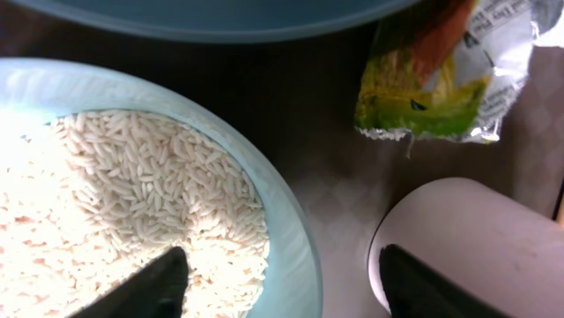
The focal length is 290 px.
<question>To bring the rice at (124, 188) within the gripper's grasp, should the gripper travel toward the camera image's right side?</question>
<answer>No.</answer>
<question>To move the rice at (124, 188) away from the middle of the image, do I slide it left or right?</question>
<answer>Left.</answer>
